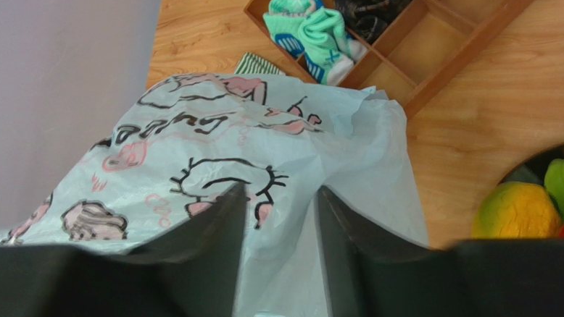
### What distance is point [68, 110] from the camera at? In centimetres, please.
72.7 cm

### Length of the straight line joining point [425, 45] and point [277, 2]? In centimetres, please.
22.4 cm

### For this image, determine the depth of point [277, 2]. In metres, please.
0.467 m

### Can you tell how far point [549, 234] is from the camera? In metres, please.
0.263 m

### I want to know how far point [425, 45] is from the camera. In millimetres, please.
403 mm

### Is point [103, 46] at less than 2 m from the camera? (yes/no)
yes

